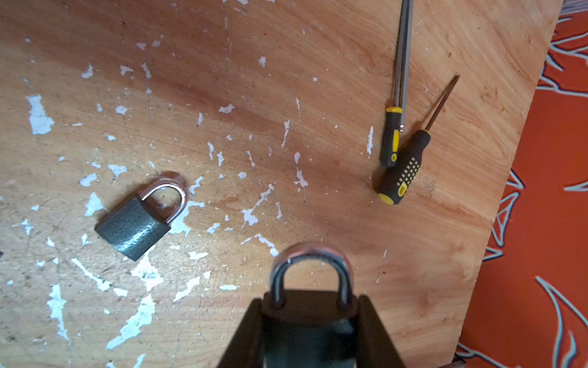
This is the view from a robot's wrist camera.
* **the dark padlock located at (309, 337) camera distance (inches):** 3
* **z offset the spot at (319, 213) from the spot at (105, 194) (inches):** 4
* **farthest of the spot at (36, 157) and the bench located at (331, 36):** bench located at (331, 36)
* **extra depth of the spot at (401, 263) over the spot at (154, 169) (inches):** 7
